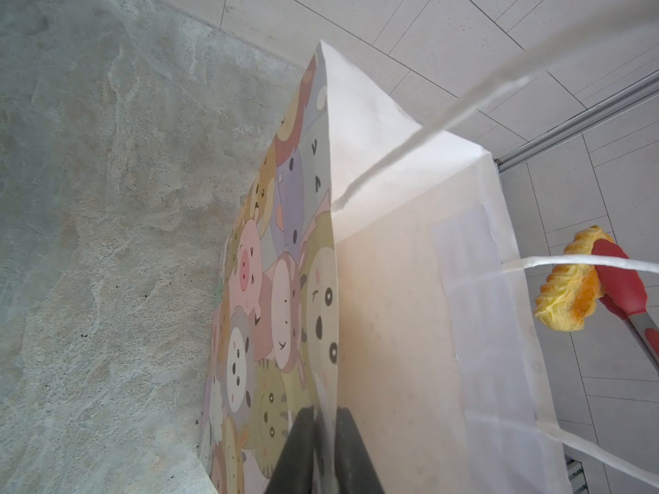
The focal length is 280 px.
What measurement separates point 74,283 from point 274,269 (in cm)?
24.6

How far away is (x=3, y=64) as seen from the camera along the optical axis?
0.885 feet

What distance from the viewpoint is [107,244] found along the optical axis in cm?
27.3

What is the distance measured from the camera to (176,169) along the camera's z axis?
330 millimetres

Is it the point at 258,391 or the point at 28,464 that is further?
the point at 28,464

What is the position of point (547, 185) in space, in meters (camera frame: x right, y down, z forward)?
(0.578, -0.151, 0.752)

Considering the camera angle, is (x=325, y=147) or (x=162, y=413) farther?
(x=162, y=413)

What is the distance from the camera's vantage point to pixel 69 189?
0.27 metres

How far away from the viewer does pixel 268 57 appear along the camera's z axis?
45.2 cm

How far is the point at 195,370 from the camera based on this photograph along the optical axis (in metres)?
0.28

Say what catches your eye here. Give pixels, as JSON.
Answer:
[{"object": "long ridged loaf", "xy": [564, 295]}]

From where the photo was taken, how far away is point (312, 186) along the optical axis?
0.10 m

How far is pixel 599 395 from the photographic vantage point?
61.4cm

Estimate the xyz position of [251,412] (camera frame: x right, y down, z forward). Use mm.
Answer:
(-39, 78, 135)

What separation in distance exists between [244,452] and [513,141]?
907 mm

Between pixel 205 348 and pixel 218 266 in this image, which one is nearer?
pixel 205 348

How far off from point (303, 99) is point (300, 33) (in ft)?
1.55

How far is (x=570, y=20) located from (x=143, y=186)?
27.71 inches
